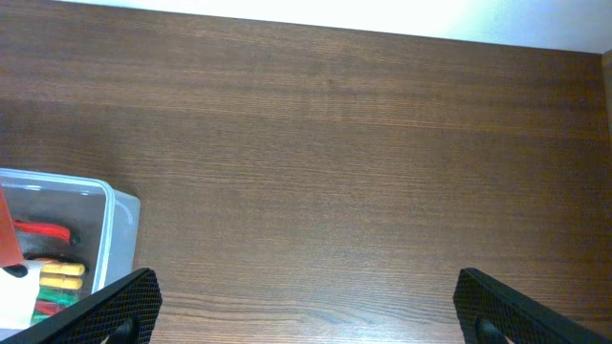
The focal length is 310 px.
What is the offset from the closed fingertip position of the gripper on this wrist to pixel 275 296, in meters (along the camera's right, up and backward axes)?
(-0.035, -0.129, -0.309)

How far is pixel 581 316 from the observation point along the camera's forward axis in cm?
43.9

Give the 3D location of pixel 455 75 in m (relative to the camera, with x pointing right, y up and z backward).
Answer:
(0.238, 0.150, -0.482)

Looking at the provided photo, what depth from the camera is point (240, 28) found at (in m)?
0.460

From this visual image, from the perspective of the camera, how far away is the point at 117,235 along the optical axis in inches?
12.96

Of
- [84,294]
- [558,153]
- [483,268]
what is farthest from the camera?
[558,153]

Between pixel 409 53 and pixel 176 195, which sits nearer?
pixel 176 195

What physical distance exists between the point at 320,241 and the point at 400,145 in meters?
0.180

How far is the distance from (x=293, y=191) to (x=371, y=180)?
0.113 m

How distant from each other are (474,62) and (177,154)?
0.473 meters

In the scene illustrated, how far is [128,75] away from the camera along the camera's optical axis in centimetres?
43.2

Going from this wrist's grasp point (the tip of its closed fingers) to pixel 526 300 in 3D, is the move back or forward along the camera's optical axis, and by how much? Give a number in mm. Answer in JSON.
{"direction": "back", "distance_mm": 25}

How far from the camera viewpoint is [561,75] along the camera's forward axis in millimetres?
501

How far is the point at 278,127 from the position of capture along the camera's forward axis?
1.446 feet

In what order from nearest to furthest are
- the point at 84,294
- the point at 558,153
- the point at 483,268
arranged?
1. the point at 84,294
2. the point at 483,268
3. the point at 558,153

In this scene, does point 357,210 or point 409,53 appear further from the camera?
point 409,53

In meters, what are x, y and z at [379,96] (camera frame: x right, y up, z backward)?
(0.113, 0.112, -0.463)

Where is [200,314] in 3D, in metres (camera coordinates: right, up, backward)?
(-0.130, -0.183, -0.391)

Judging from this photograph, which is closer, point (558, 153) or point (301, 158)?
point (301, 158)

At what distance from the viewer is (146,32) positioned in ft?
1.458

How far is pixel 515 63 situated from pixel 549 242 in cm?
28.3

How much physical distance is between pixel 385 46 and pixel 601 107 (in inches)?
14.41

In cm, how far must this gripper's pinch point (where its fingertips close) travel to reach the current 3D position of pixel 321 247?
33.3

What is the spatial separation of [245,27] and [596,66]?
575 mm

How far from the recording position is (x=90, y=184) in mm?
309

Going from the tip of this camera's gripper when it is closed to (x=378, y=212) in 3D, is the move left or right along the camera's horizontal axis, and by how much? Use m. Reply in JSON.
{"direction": "right", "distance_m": 0.105}

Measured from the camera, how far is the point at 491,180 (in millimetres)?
459
